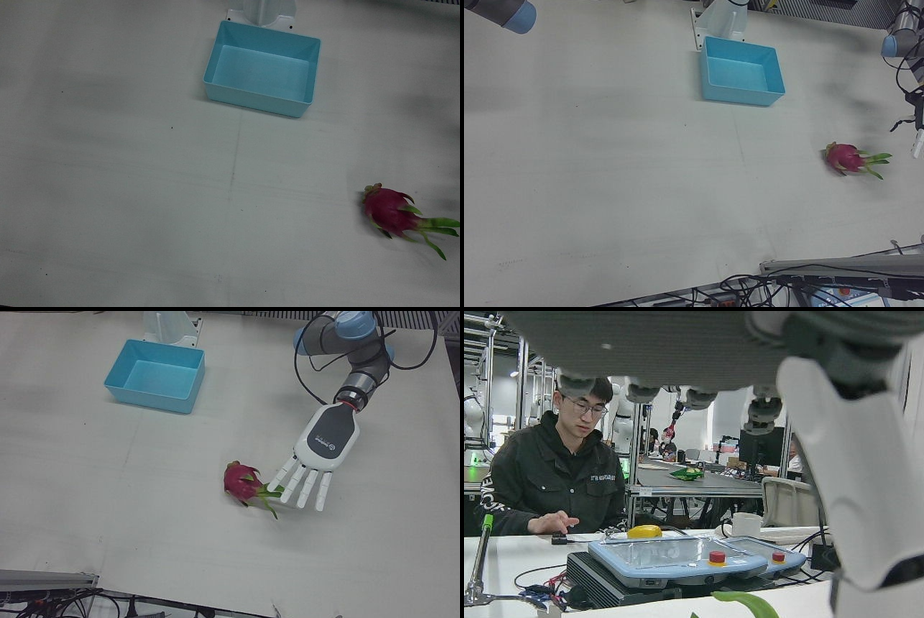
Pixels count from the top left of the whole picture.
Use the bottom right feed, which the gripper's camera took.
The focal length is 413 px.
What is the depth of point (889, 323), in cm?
7.2
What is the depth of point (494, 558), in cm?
97.4
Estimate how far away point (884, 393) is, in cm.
7.5
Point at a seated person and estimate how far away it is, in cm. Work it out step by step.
Pixel: (560, 477)
Edges: (489, 469), (614, 452)
Size in pixels = √((614 - 489)² + (469 - 452)²) = 126 px
Physical size ≈ 46.4 cm
Distance = focal length × physical size / size in pixels = 413 × 46.4 / 126 = 152.1 cm
